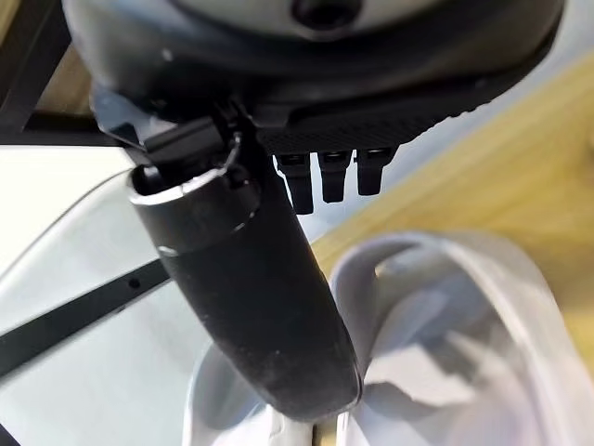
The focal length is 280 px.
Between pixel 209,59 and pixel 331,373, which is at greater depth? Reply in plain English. It's pixel 331,373.
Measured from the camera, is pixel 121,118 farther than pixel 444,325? No
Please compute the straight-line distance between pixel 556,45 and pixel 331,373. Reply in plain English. My estimate is 0.269 meters.
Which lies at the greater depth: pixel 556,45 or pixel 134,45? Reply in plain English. Pixel 556,45 lies farther out.
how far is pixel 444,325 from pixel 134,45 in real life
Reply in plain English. Straight line: 0.214 meters.
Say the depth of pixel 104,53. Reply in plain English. Looks like 0.047 meters.
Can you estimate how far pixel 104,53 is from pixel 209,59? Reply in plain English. That's roughly 0.020 meters.
